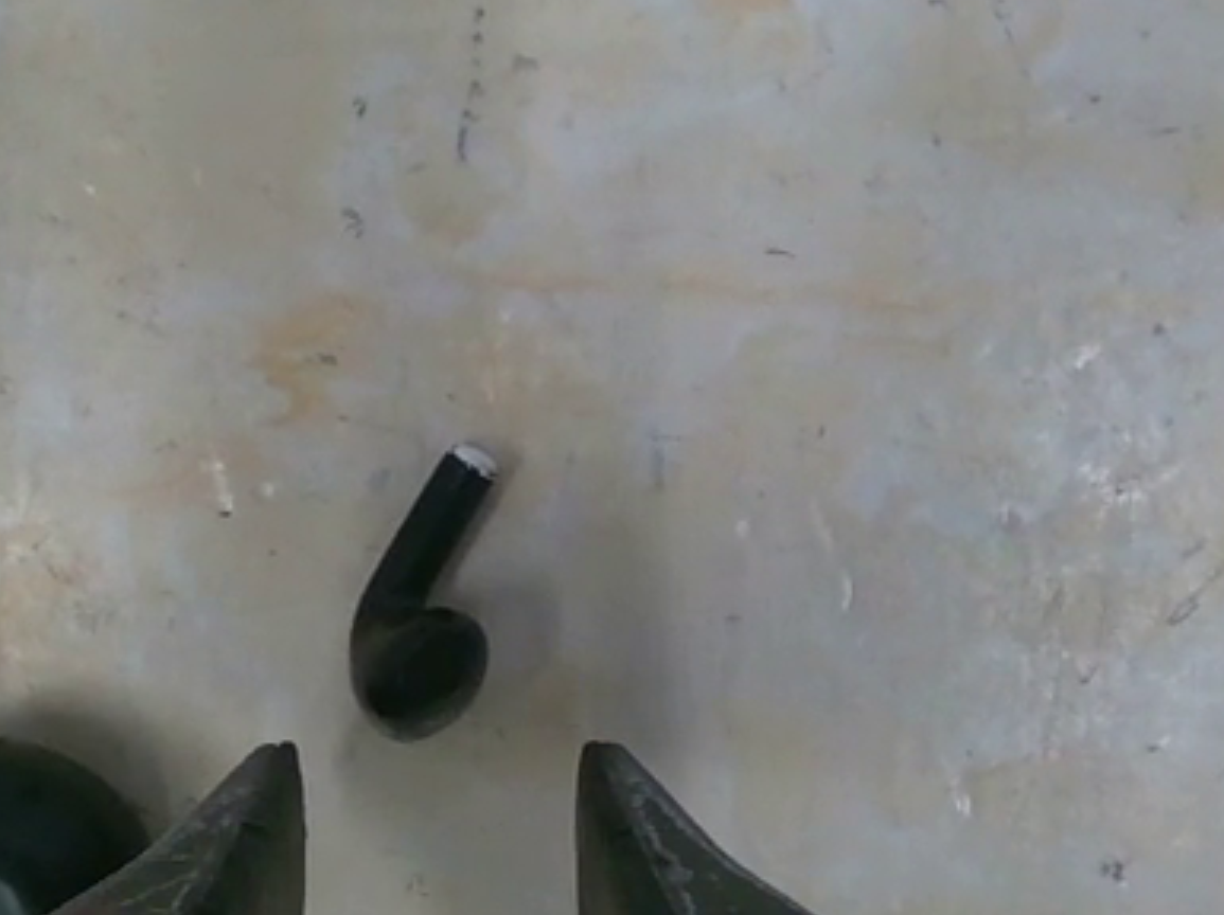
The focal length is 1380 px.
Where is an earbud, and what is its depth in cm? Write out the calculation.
Position in the image: (418, 643)
Opposite edges: (412, 739), (430, 473)
Size in pixels = sqrt((430 - 412)**2 + (739 - 473)**2) = 267 px
True size ~ 2.9 cm
Depth = focal length * true size / size in pixels = 1380 * 2.9 / 267 = 15.0 cm
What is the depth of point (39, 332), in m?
0.156
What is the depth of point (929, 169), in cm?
14.0
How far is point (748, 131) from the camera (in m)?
0.142
